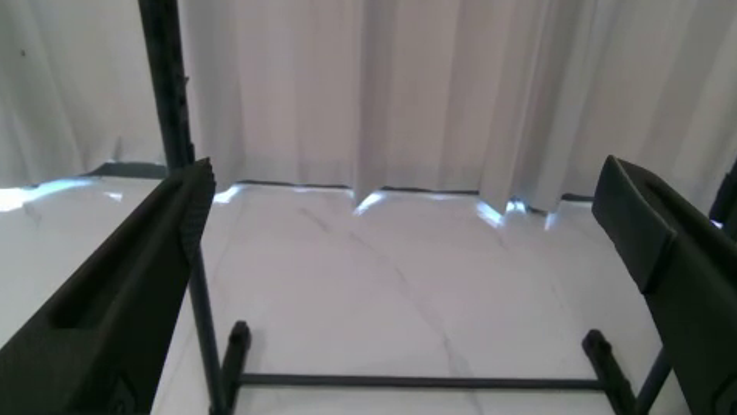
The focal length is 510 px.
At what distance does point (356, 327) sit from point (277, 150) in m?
0.64

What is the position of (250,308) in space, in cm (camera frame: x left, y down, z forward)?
(25.4, 21.8, 109.1)

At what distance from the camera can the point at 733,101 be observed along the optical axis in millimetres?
1344

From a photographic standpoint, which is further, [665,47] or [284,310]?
[665,47]

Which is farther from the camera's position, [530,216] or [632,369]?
[530,216]

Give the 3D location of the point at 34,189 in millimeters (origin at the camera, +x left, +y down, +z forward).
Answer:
(958, -51, 1431)

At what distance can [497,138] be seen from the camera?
141.2 cm

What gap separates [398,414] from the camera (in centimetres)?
89.2

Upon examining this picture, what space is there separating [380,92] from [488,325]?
676 mm

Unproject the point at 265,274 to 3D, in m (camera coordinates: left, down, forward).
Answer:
(0.240, 0.158, 1.186)

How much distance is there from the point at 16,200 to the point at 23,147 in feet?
0.48

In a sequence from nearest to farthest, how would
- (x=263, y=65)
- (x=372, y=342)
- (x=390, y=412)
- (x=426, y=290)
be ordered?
1. (x=390, y=412)
2. (x=372, y=342)
3. (x=426, y=290)
4. (x=263, y=65)

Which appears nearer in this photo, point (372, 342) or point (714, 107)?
point (372, 342)

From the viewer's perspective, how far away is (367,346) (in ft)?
3.35

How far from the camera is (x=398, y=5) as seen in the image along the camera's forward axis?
125.2cm

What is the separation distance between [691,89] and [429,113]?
2.334ft

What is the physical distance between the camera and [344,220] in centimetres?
139.2

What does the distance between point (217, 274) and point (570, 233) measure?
3.098ft

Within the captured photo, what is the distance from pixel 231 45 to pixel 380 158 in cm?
51.8

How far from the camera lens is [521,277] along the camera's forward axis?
4.028ft

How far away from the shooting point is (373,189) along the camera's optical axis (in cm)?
152.2

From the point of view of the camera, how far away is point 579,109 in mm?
1351

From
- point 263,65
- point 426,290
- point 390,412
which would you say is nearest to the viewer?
point 390,412
